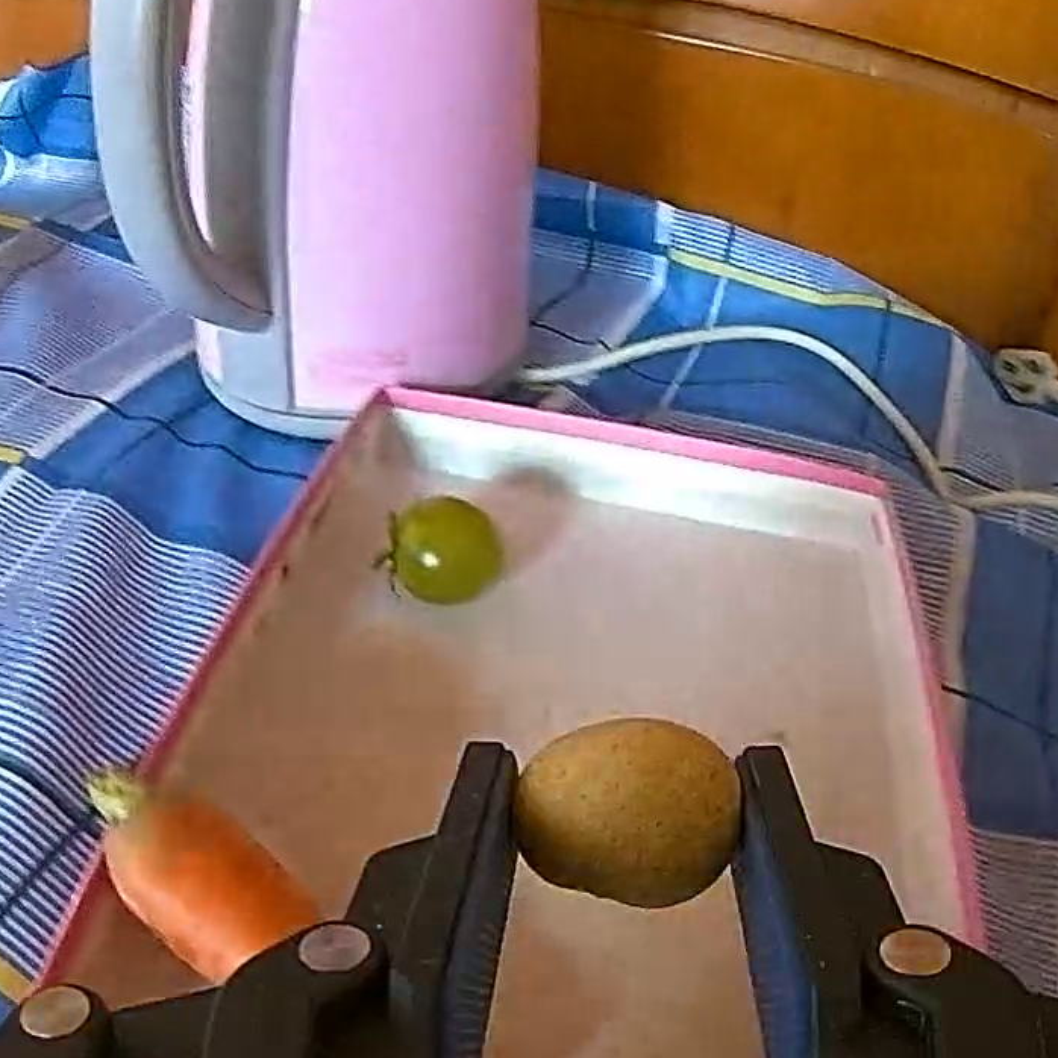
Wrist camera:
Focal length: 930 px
The depth at the pink electric kettle is 0.26 meters.
The width of the green tomato is 0.03 meters.
Measured across, the brown kiwi comes to 0.03 meters.
In the comparison between the green tomato and the carrot, the closer to the camera is the carrot.
Seen from the camera, of the brown kiwi and the pink-rimmed white tray the further one is the pink-rimmed white tray.
